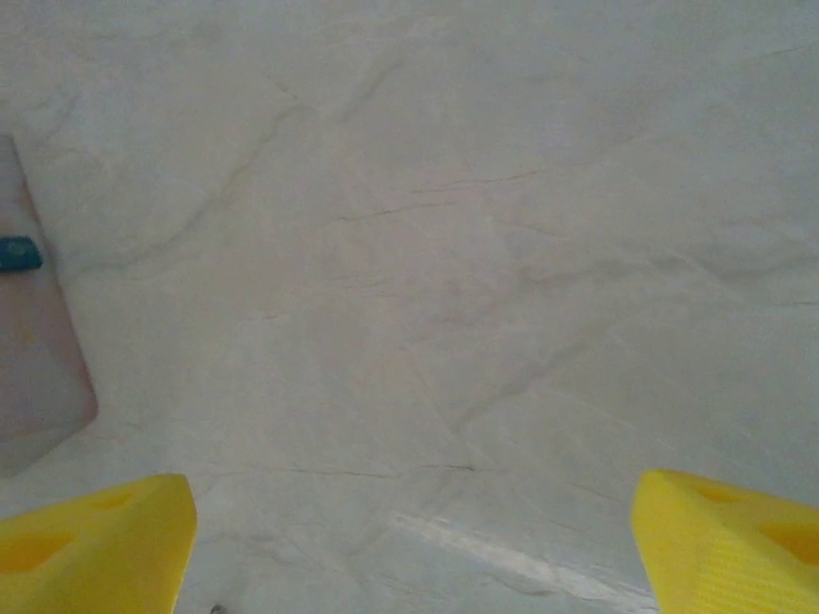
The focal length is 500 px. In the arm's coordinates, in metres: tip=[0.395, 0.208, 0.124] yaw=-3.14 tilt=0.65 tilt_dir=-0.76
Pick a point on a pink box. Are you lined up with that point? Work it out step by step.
Pink box: at (39, 371)
Spot straight below the gripper: (553, 393)
Gap right in the picture ≈ -0.337 m
Gap up in the picture ≈ -0.009 m (measured in the arm's xy plane; from this camera angle, the point appears above the landing spot)
Picture right, in the arm's axes = (cos(yaw), sin(yaw)) = (cos(-3.14), sin(-3.14)) = (-1.000, -0.002)
Picture up, in the arm's axes = (-sin(yaw), cos(yaw)) = (0.002, -1.000)
Move = gap right × picture right + gap up × picture up = -0.337 × (-1.000, -0.002) + (-0.009) × (0.002, -1.000) = (0.337, 0.010) m
Target = tip + move = (0.395, 0.208) + (0.337, 0.010) = (0.732, 0.218) m
Distance to move = √(0.337² + 0.010²) = 0.337 m
Lined up (within 0.02 m)? 0.337 ≥ 0.02, so no
